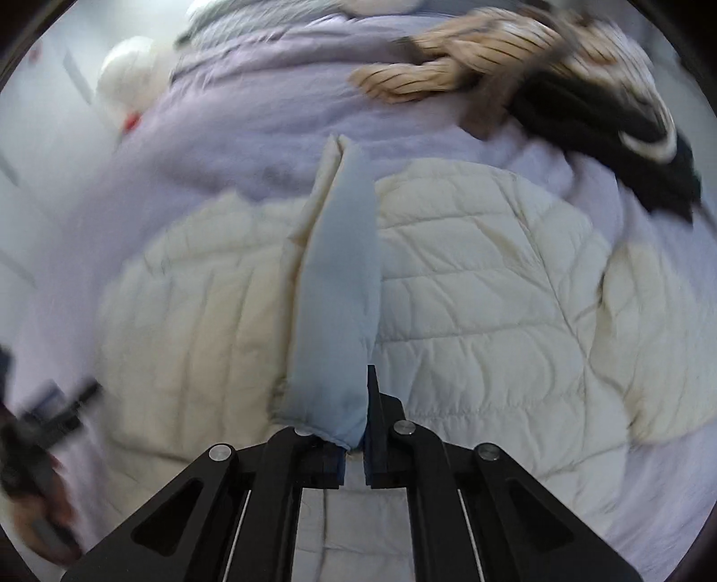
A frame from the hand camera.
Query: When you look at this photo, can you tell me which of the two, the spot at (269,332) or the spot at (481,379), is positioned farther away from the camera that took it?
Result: spot at (269,332)
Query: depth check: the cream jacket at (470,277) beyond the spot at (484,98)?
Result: no
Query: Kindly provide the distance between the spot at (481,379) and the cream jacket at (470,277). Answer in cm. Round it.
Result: 7
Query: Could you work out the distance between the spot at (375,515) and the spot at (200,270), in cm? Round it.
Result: 23
